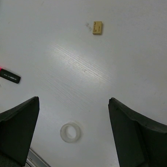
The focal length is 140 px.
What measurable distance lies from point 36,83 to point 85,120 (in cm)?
18.0

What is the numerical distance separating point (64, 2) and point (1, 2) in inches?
9.39

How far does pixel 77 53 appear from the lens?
1.313ft

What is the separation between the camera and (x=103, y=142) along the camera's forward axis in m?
0.369

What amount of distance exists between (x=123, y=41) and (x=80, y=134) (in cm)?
26.7

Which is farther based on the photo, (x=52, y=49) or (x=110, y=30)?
(x=52, y=49)

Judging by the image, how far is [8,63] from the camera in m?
0.460

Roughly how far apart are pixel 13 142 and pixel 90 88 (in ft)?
0.989

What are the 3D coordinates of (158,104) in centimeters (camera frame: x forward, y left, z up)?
(34.2, -17.6, -4.9)

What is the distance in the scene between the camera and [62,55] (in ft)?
1.349

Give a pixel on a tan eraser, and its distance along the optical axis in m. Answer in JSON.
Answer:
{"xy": [97, 27], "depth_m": 0.377}

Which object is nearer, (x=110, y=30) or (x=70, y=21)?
(x=110, y=30)

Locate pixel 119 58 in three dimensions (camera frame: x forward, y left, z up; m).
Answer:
(0.370, -0.091, 0.065)

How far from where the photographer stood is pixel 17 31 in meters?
0.457

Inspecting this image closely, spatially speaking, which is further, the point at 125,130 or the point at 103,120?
the point at 103,120

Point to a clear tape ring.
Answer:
(70, 132)

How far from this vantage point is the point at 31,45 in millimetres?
440

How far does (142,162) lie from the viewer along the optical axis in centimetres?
7.3

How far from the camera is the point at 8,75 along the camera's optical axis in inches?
17.34
